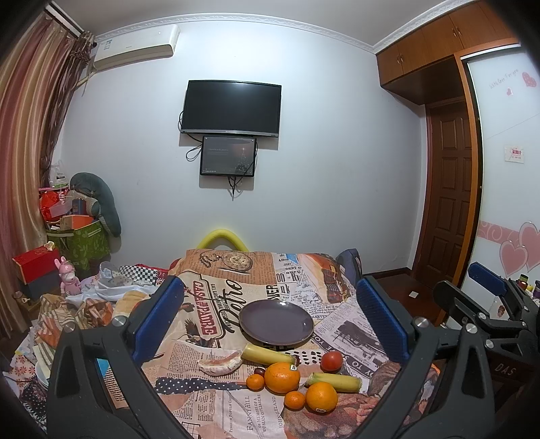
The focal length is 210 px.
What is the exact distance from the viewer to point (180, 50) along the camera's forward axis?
47.15 inches

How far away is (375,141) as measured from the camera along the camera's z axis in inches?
66.04

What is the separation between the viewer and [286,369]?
0.971 feet

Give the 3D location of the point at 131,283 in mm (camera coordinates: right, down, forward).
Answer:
(-579, 274, 690)

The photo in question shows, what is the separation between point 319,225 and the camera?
5.615 ft

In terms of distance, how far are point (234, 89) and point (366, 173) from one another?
1.332 m

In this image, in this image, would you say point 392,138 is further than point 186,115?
Yes

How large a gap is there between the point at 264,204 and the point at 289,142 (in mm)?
523

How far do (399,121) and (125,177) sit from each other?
8.552ft

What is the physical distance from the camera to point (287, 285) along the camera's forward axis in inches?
28.36

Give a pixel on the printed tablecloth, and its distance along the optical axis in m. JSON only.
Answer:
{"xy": [209, 317], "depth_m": 0.477}

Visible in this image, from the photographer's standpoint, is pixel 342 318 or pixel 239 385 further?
pixel 342 318

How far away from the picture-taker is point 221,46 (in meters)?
1.261

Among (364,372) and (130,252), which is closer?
(364,372)

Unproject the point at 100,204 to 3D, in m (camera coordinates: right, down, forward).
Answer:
(-1.288, -0.097, 1.178)

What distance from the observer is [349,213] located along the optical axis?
1.750 meters

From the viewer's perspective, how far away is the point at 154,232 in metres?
1.452

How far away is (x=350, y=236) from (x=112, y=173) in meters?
2.138
